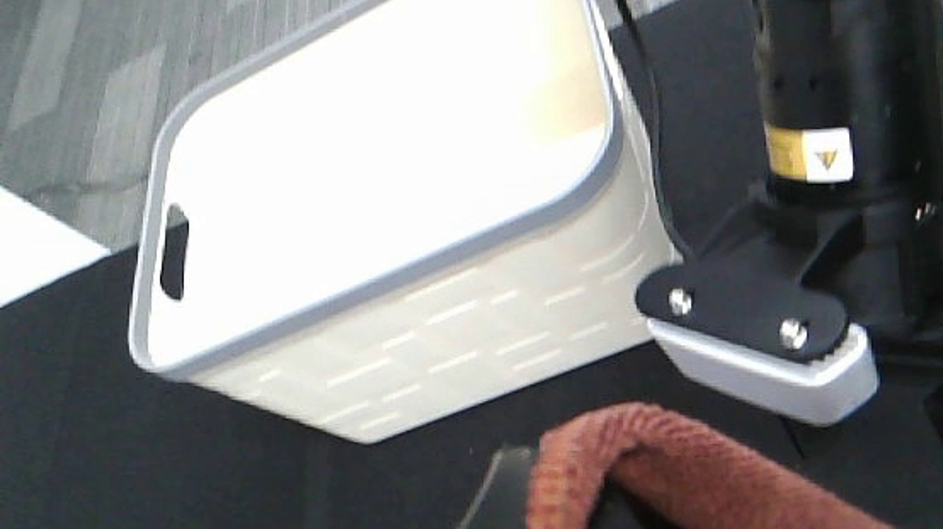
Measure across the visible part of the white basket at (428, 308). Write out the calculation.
Physical size ≈ 31.7 cm
Opposite edges: (307, 28), (452, 413)
Apparent size = √((452 − 307)² + (413 − 28)²) = 411 px
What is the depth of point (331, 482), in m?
0.699
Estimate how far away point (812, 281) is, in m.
0.294
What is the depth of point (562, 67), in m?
0.681
